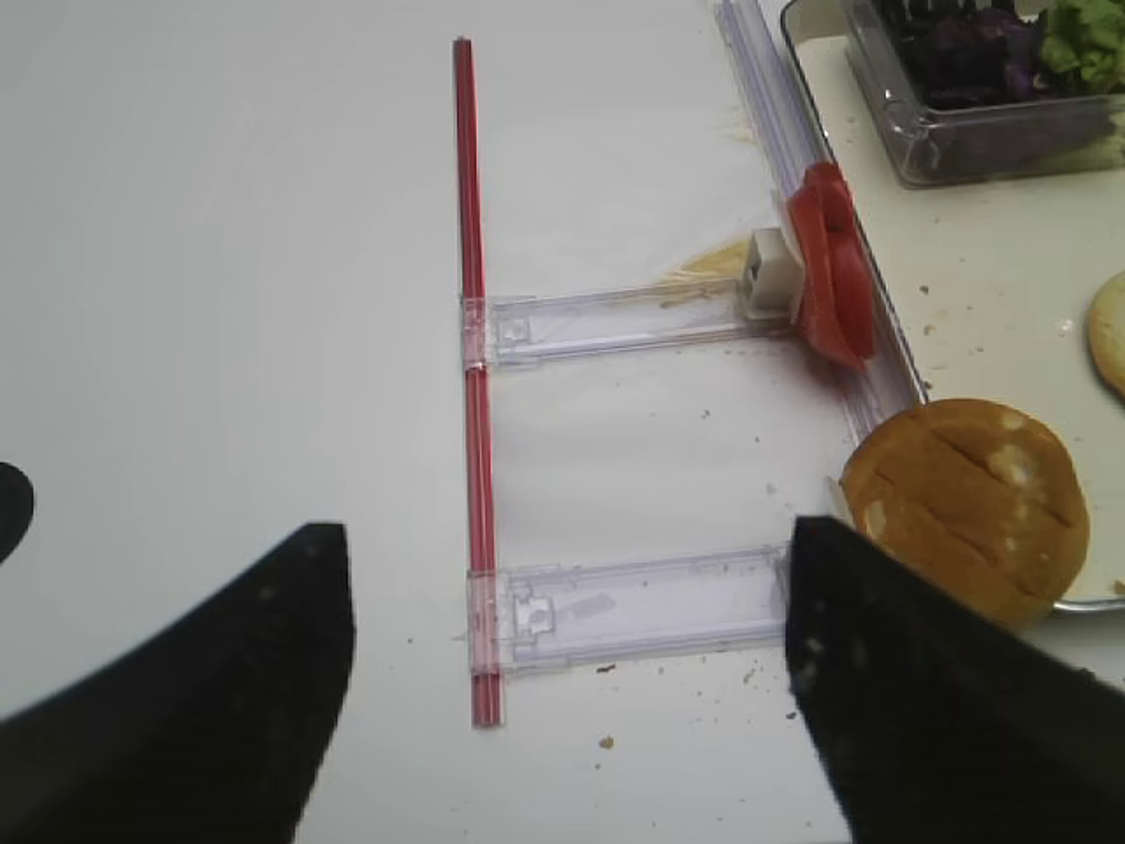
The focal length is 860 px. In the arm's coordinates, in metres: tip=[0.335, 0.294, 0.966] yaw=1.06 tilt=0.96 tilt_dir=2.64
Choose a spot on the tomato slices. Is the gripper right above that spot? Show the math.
Tomato slices: at (827, 264)
Where the gripper would land: (576, 803)
Error right in the picture: about 0.105 m
Error up in the picture: about 0.187 m
Picture right, in the arm's axes = (cos(yaw), sin(yaw)) = (cos(1.06), sin(1.06)) = (0.489, 0.872)
Picture up, in the arm's axes = (-sin(yaw), cos(yaw)) = (-0.872, 0.489)
Move = error right * picture right + error up * picture up = 0.105 * (0.489, 0.872) + 0.187 * (-0.872, 0.489) = (-0.112, 0.183) m
Goal = tip + move = (0.335, 0.294) + (-0.112, 0.183) = (0.223, 0.477) m
Distance to move = sqrt((-0.112)^2 + 0.183^2) = 0.215 m
Lined up (within 0.02 m)? 0.215 >= 0.02, so no
